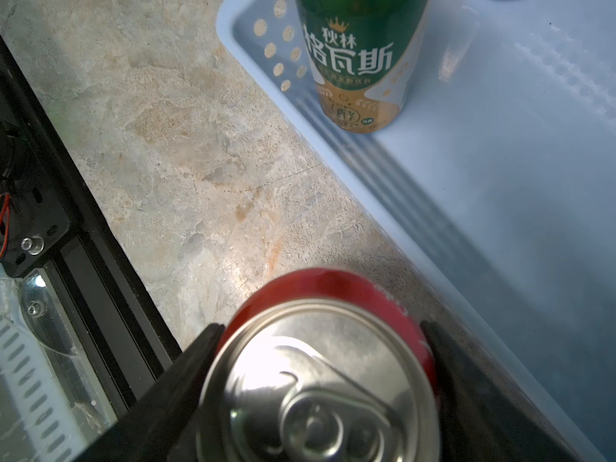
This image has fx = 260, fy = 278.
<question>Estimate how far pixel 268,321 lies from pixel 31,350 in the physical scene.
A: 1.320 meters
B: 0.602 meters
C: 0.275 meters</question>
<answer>C</answer>
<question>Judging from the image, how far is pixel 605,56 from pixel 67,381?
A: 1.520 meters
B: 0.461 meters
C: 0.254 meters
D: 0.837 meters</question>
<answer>B</answer>
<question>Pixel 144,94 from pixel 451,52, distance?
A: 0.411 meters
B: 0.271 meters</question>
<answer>B</answer>
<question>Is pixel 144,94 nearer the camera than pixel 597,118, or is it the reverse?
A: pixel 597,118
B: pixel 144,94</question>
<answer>A</answer>
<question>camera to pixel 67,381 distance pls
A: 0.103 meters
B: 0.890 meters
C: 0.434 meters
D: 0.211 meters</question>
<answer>D</answer>
